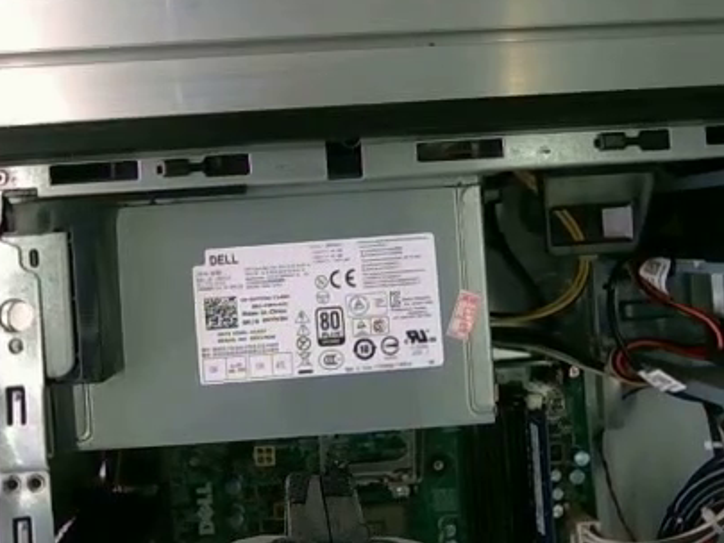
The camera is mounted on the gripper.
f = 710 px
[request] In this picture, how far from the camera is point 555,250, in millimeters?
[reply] 239 millimetres.
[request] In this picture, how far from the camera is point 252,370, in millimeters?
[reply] 223 millimetres.
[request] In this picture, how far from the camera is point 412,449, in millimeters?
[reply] 373 millimetres.
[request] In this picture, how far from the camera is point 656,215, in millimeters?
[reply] 339 millimetres.
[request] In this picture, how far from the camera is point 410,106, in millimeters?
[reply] 216 millimetres.
